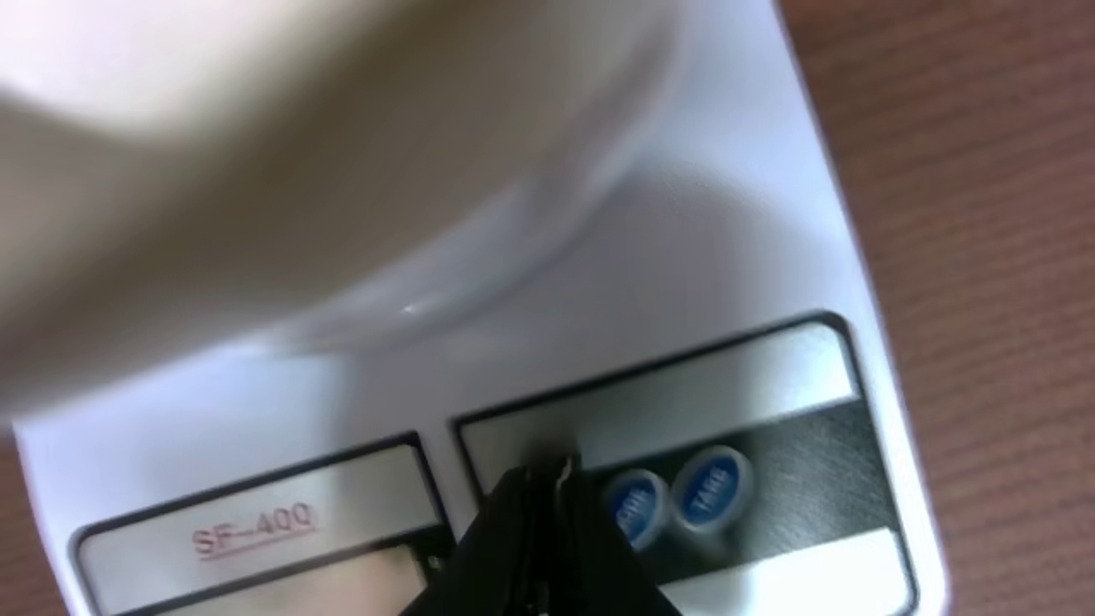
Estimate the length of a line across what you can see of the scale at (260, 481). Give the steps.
True span ≈ 15.0 cm
Edge pixels: (34, 510), (871, 295)
Apparent span = √((871 − 34)² + (510 − 295)²) = 864 px
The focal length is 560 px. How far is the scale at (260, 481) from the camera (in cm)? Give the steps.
Distance = focal length × true span / apparent span = 560 × 15.0 / 864 = 9.7 cm
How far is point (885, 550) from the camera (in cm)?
9.3
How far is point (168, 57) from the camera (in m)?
0.09
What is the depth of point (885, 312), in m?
0.11
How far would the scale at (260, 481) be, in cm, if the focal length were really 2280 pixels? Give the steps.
Distance = focal length × true span / apparent span = 2280 × 15.0 / 864 = 39.6 cm
